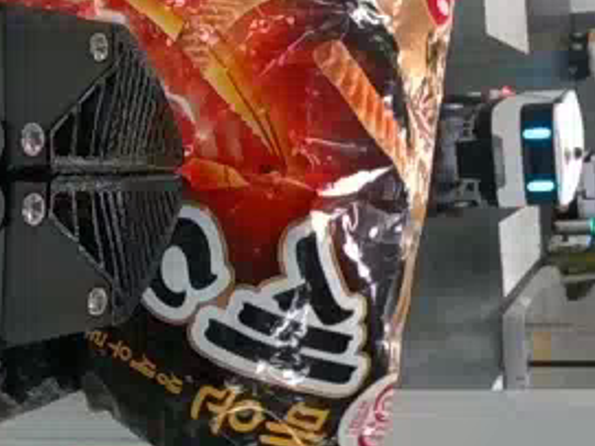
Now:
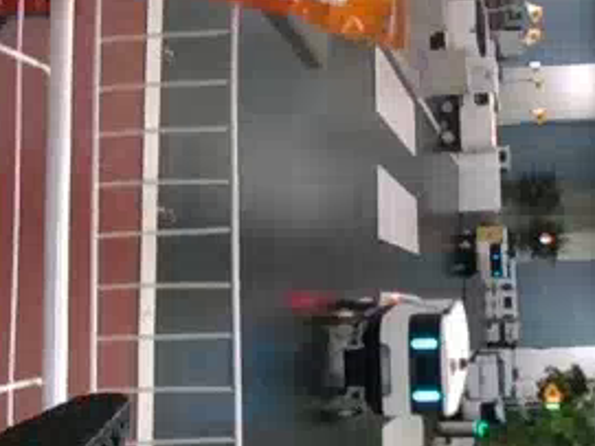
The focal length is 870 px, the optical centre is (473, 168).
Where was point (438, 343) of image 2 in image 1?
[551, 133]
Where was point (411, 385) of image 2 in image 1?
[525, 176]
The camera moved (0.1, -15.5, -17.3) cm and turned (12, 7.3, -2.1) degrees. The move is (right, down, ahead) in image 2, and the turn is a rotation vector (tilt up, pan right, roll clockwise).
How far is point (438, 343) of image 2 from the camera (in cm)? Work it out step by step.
Match in image 1: (551, 133)
Lens distortion: small
Corrected for the turn = (551, 133) rotated by (-12, -7.3, 2.1) degrees = (438, 318)
Shift in y = 318 - 343 = -25 px
Pixels from centre = 318 - 168 = 150 px
Depth = (focal length * move down - pixels from centre * move ahead) / shift = (870 * (-15.5) - 150 * (-17.3)) / (-25) = (-13485 - (-2595)) / (-25) = -10890 / (-25) = 435.6 cm
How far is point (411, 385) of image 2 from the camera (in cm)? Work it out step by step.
Match in image 1: (525, 176)
Lens distortion: small
Corrected for the turn = (525, 176) rotated by (-12, -7.3, 2.1) degrees = (410, 361)
Shift in y = 361 - 385 = -24 px
Pixels from centre = 361 - 168 = 193 px
Depth = (focal length * move down - pixels from centre * move ahead) / shift = (870 * (-15.5) - 193 * (-17.3)) / (-24) = (-13485 - (-3338.9)) / (-24) = -10146.1 / (-24) = 422.8 cm
